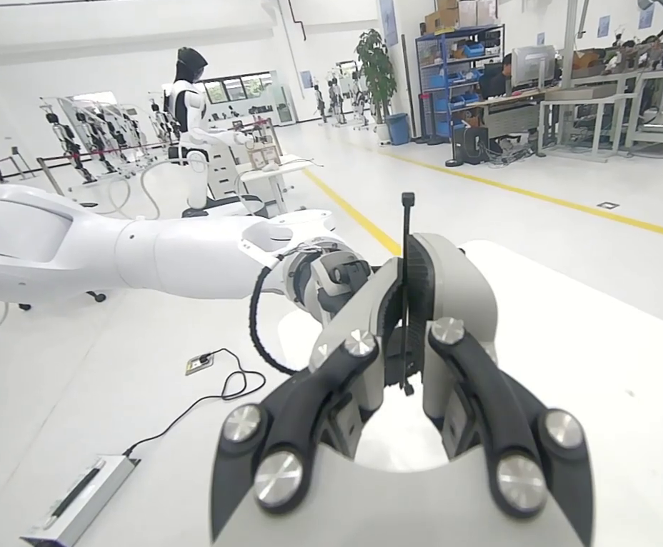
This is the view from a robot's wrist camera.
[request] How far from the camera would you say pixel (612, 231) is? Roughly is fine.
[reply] 176 centimeters
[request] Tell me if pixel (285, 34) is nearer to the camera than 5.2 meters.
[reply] nope
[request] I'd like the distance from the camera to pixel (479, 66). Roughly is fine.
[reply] 436 centimeters
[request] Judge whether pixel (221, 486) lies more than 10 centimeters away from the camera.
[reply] nope
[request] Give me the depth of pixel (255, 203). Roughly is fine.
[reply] 315 centimeters
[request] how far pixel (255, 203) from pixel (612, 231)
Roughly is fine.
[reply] 292 centimeters
